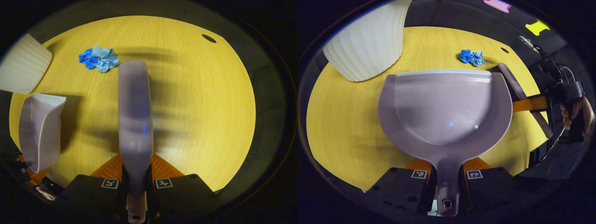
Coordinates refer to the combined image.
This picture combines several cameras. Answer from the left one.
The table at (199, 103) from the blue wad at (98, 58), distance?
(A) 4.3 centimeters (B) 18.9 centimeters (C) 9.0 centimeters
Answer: B
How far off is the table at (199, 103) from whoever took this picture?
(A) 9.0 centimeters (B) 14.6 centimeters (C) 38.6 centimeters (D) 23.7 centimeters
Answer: B
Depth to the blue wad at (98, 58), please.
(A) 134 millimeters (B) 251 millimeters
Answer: A
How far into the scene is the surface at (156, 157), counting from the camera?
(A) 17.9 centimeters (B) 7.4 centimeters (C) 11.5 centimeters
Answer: C
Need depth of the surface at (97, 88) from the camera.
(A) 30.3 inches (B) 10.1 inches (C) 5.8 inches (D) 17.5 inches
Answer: C
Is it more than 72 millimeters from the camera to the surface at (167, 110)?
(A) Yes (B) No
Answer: A
